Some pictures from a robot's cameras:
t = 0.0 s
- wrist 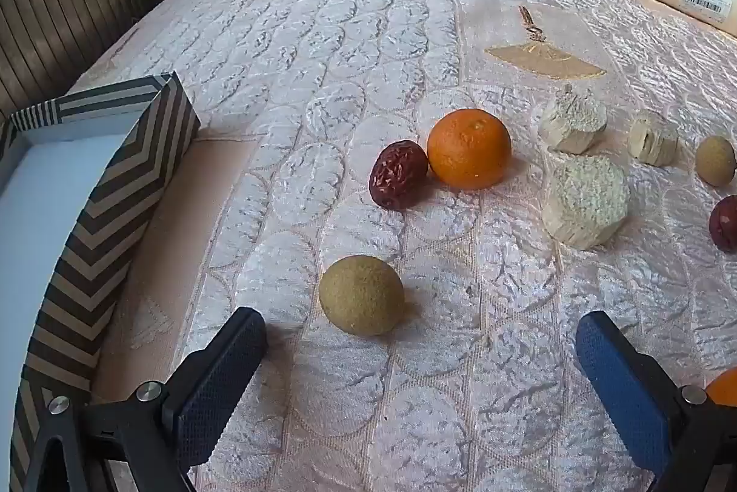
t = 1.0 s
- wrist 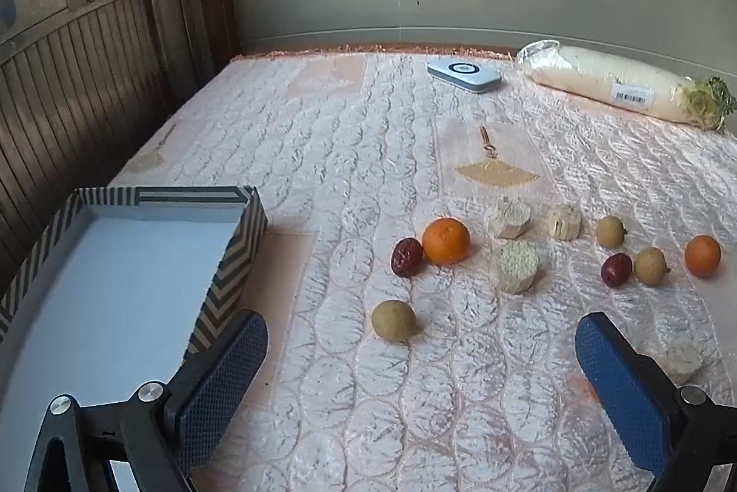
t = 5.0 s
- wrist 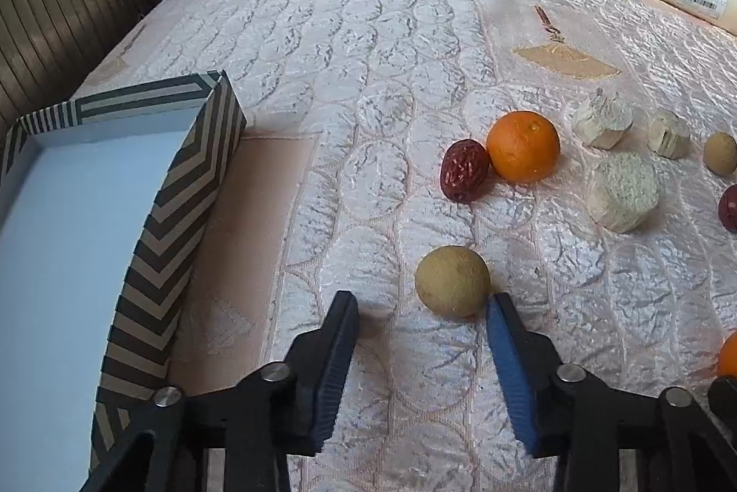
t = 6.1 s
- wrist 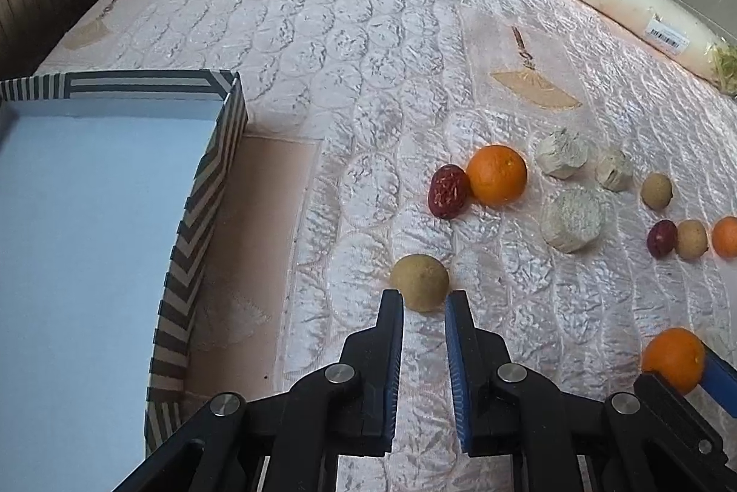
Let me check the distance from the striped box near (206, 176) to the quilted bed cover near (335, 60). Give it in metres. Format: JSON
{"value_m": 0.132}

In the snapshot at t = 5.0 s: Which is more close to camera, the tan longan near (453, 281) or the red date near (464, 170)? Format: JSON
{"value": "tan longan"}

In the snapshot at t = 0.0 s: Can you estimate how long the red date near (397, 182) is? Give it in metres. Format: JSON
{"value_m": 0.027}

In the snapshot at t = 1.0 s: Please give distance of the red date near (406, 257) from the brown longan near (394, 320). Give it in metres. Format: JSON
{"value_m": 0.051}

